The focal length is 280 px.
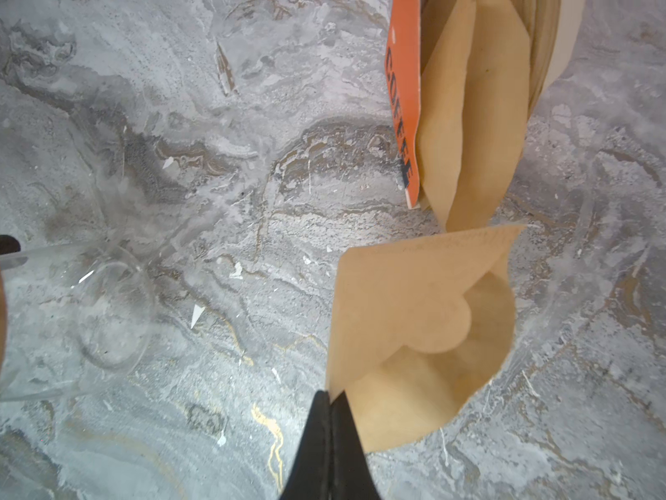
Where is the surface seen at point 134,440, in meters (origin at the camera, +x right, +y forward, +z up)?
(-0.169, 0.236, -0.152)

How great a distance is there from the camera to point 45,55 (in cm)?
29.6

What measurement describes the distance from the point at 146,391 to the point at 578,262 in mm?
343

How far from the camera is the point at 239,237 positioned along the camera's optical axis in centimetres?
23.4

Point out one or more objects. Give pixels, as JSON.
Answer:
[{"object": "coffee filter", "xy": [419, 311]}]

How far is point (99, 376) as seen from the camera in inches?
9.77

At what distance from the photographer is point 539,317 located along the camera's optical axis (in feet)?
0.62

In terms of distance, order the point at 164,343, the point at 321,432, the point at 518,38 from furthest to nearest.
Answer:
the point at 164,343
the point at 518,38
the point at 321,432

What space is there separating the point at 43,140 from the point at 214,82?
0.660ft

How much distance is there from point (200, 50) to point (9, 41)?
0.26m

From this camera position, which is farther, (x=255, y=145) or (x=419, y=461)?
(x=255, y=145)

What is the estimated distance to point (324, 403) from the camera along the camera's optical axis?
3.33 inches

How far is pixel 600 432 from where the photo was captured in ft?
0.58

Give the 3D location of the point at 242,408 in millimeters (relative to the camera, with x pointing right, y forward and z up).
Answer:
(-72, 221, -117)

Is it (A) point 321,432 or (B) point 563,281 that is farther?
(B) point 563,281

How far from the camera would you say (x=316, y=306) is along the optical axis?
217 millimetres

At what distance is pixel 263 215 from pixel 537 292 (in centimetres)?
20.7

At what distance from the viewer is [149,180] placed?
0.26 m
